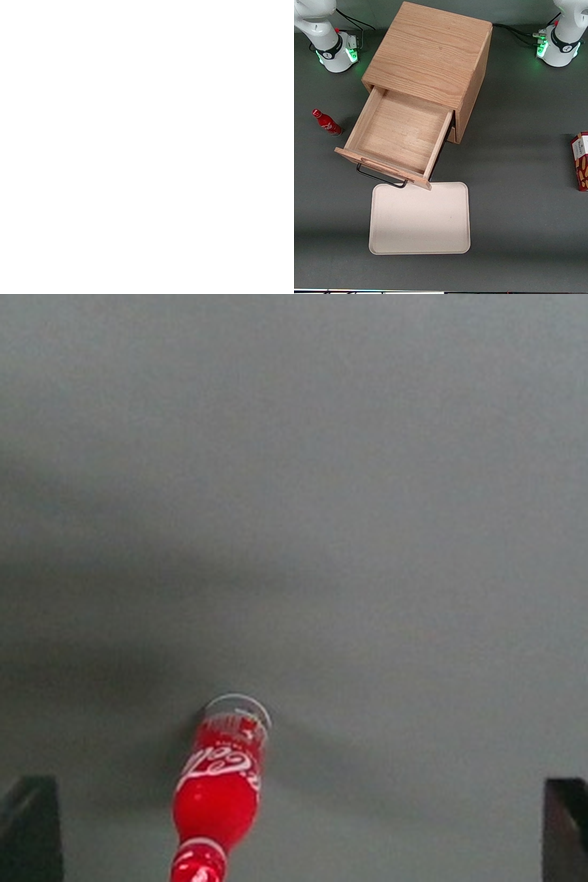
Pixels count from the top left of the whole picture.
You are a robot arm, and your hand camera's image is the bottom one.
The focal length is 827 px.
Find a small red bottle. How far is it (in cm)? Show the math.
Pixel: (219, 805)
Opposite edges: (175, 787), (256, 813)
Size in the image = √((256 − 175)² + (813 − 787)²) = 85 px
Real size ≈ 5.2 cm
Depth = focal length × real size ÷ size in the image = 827 × 5.2 ÷ 85 = 50.6 cm
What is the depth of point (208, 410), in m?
0.572
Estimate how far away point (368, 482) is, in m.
0.584
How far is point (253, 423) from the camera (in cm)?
57.5
